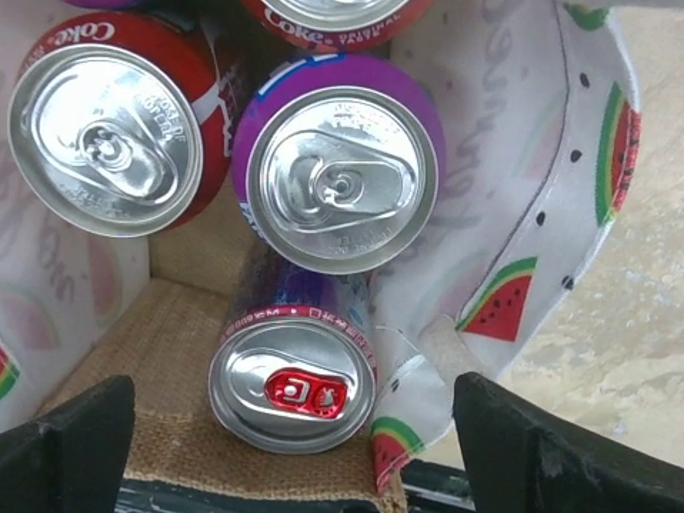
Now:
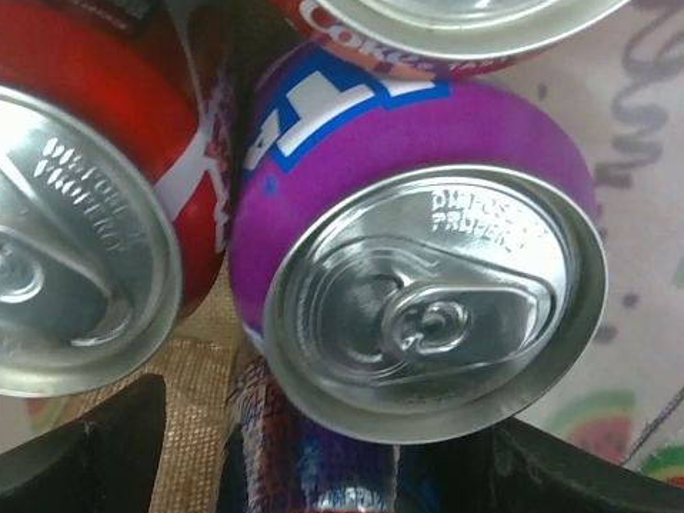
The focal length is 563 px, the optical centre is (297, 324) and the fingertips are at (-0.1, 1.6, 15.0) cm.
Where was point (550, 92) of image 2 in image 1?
[453, 85]
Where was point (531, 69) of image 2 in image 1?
[440, 71]
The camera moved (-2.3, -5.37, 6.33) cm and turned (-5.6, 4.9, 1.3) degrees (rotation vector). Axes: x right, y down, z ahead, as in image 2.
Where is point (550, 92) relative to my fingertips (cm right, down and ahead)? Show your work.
Same point in image 1: (453, 85)
Lens distortion: small
Without the rotation = (453, 85) rotated by (5.6, -4.9, -1.3) degrees = (402, 20)
Disparity in x = 402 - 550 = -148 px
Pixels from centre = 402 - 297 = 105 px
Depth = (focal length · move right - pixels from centre · move ahead) / disparity = (563 · (-2.3) - 105 · 6.33) / (-148) = (-1294.9 - 664.65) / (-148) = -1959.55 / (-148) = 13.2 cm
Right of the camera = (x - centre x) · depth / focal length = (550 - 297) · 13.2 / 563 = 5.9 cm
Down from the camera = (y - centre y) · depth / focal length = (92 - 324) · 13.2 / 563 = -5.4 cm
From the fingertips = (right, down, depth) - fingertips = (5.9, -5.4, 13.2) - (-0.1, 1.6, 15.0) = (6.0, -7.0, -1.8) cm
Is that point where the fingertips would close? no
